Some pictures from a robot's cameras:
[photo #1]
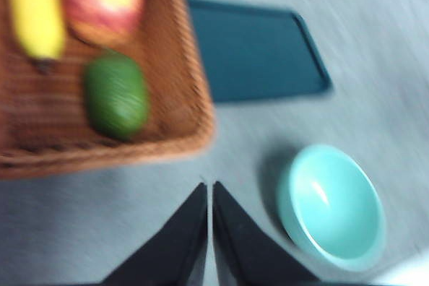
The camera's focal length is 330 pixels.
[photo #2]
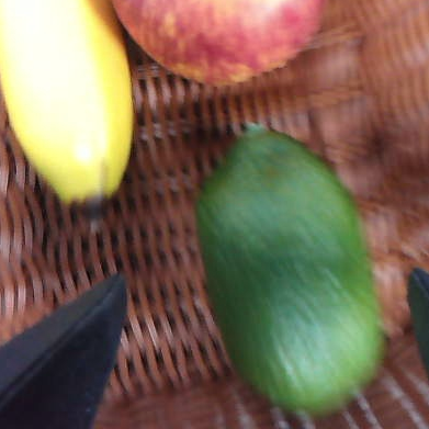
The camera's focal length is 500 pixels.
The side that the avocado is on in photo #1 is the left.
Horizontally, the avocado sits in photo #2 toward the right.
